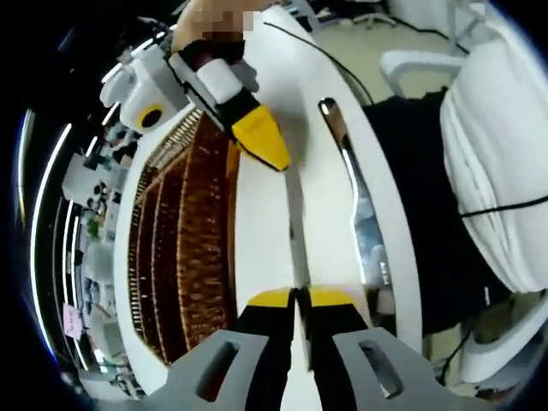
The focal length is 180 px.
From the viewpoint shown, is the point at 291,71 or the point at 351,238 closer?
the point at 351,238

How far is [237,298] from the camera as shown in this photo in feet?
0.484

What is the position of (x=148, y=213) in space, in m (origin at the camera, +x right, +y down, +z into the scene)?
(-0.232, 0.004, 0.228)

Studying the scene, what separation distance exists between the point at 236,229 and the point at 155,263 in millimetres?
115

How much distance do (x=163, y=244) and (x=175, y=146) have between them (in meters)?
0.194

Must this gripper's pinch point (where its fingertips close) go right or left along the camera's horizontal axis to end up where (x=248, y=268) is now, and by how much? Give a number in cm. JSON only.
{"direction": "left", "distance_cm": 3.4}

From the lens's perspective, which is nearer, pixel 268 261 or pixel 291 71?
pixel 268 261

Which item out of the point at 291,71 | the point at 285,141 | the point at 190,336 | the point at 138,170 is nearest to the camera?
the point at 190,336

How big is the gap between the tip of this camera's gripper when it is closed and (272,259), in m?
0.024

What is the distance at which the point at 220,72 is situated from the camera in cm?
8.7

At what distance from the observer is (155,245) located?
167mm

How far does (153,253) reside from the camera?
162 mm

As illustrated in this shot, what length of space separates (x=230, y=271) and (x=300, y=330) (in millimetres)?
82

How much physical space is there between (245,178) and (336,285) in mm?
132

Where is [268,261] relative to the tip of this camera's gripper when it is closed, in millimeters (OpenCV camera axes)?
(-16, -9, 18)

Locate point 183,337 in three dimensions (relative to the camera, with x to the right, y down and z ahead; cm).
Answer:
(-13.2, 15.6, 15.2)

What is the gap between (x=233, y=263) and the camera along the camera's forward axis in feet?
0.519

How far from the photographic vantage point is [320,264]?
122mm

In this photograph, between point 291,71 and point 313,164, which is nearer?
point 313,164

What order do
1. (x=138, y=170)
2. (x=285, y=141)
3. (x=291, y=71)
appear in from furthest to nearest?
1. (x=138, y=170)
2. (x=291, y=71)
3. (x=285, y=141)

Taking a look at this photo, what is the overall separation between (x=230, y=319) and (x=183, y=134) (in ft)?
0.936

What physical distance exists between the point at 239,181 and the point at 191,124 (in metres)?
0.159

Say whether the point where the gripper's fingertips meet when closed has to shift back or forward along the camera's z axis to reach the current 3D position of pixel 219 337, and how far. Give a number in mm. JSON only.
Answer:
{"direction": "back", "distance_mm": 71}

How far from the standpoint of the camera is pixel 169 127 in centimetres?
41.5

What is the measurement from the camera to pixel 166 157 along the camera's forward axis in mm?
290

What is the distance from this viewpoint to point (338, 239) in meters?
0.121

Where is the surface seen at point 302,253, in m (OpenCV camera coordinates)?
(0.009, 0.031, 0.131)
